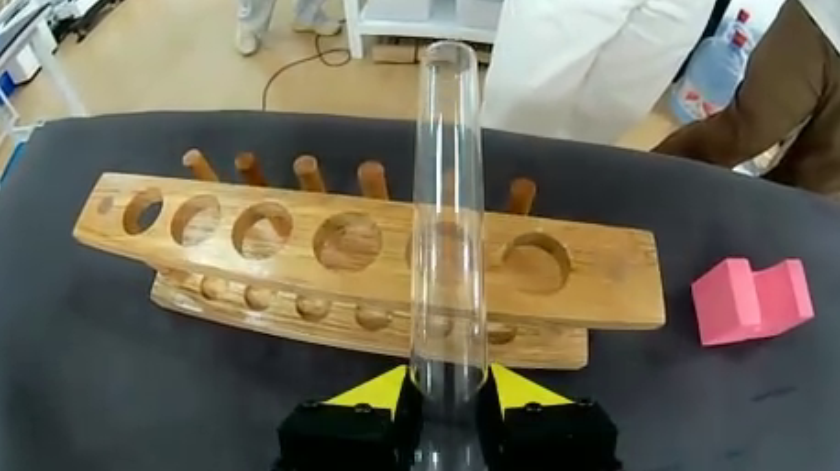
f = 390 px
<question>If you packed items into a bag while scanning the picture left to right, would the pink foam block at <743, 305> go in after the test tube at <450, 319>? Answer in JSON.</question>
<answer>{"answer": "yes"}</answer>
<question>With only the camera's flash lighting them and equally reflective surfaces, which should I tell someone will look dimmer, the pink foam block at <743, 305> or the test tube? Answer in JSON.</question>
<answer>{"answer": "the pink foam block"}</answer>
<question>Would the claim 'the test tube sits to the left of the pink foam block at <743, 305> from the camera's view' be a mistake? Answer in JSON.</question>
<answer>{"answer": "no"}</answer>
